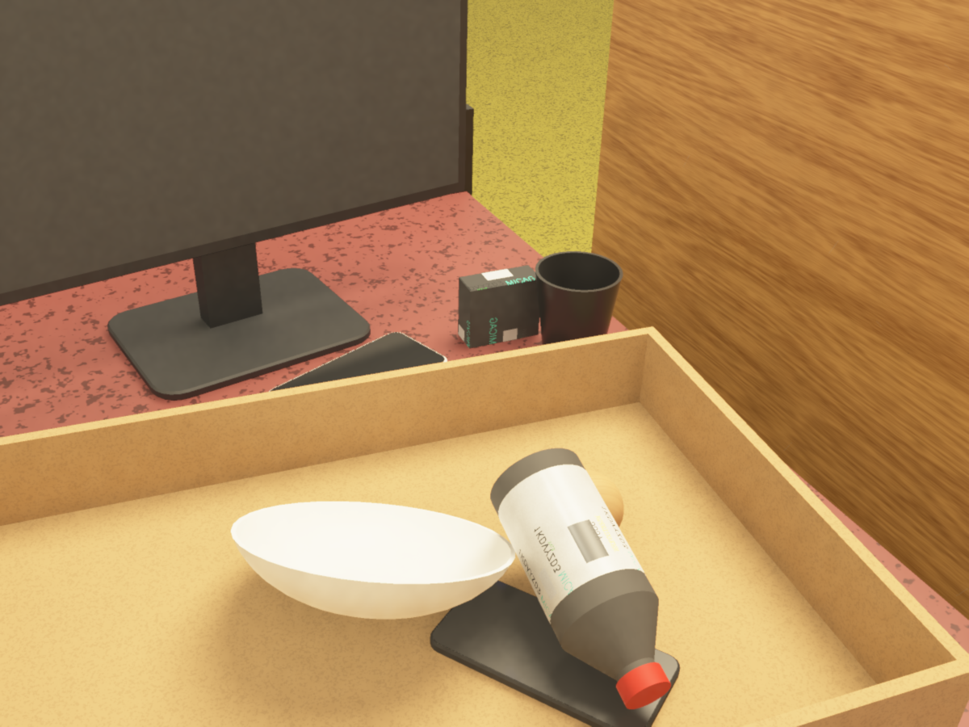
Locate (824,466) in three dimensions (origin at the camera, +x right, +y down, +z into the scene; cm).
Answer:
(37.4, 11.3, 113.6)

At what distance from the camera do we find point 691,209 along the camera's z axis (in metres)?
1.251

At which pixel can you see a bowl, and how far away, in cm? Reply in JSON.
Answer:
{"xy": [371, 556], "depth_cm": 75.2}

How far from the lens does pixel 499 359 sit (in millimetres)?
852

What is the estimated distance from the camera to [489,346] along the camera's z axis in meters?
1.012

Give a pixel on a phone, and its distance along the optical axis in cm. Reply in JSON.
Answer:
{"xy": [536, 659], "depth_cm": 66.7}

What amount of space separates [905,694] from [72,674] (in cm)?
50.3

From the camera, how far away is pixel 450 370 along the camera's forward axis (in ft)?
2.758

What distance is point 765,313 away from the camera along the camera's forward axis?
1.170 m

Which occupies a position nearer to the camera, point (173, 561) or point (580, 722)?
point (580, 722)

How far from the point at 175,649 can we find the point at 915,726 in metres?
0.458

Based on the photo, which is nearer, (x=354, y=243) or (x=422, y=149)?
(x=422, y=149)

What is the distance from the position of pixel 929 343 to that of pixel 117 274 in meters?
0.744

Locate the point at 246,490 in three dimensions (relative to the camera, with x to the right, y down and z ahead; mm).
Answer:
(-187, 100, 814)

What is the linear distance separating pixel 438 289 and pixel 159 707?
57.2 centimetres

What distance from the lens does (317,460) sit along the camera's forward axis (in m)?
0.842

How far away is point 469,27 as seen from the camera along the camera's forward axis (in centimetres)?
500.0

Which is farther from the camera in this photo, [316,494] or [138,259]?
[138,259]

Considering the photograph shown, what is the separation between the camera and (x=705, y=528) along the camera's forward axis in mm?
790
